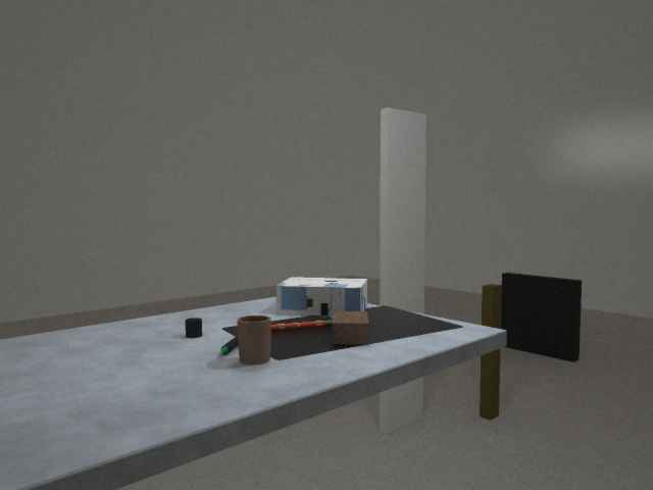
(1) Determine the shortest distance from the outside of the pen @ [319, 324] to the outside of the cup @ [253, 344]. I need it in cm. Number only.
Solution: 14.0
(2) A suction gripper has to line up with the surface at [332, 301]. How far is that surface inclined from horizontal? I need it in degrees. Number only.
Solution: 90
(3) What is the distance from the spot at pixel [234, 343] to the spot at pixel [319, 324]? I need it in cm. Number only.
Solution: 19.1
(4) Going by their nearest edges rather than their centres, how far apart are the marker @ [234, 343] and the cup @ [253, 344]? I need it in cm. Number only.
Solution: 2.6
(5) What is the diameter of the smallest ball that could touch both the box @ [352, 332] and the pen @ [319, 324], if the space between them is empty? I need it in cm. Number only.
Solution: 3.3
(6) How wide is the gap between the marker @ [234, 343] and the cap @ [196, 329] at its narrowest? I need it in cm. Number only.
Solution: 7.4
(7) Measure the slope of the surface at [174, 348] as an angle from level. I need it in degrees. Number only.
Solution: 0
